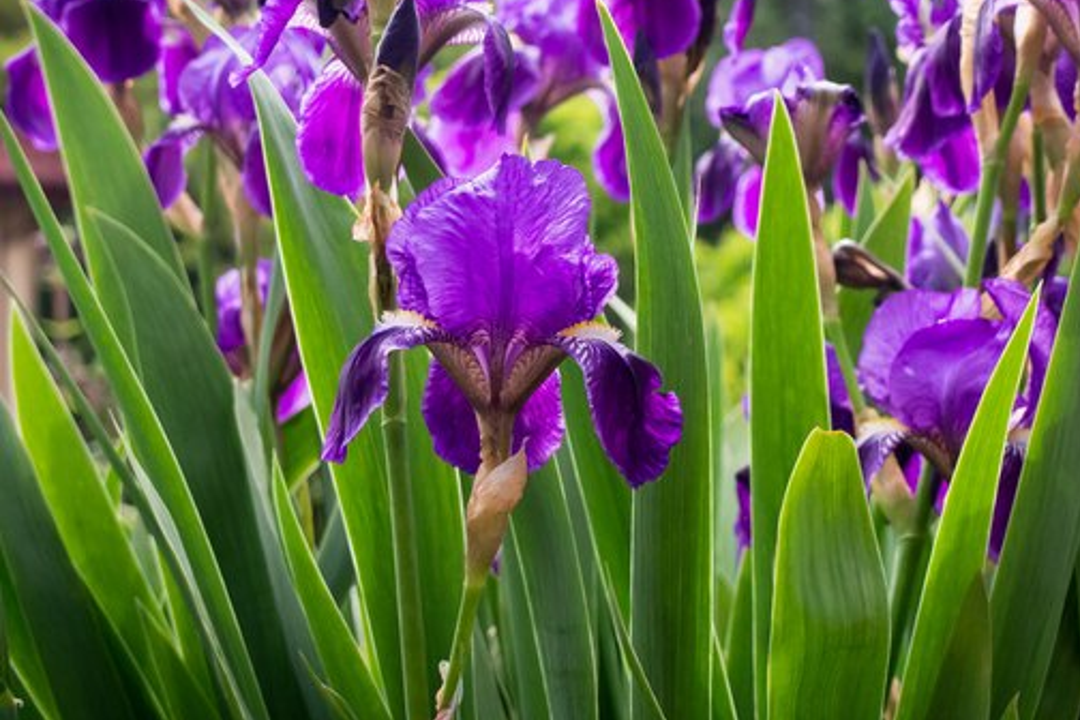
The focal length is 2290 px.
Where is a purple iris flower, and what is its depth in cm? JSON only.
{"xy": [508, 326], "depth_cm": 63.3}
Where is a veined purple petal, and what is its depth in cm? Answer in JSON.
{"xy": [502, 253], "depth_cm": 63.2}
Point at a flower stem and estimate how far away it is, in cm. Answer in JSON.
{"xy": [403, 547], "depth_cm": 64.1}
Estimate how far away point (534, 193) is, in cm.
63.5
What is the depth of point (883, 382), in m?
0.760
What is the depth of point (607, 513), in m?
0.761
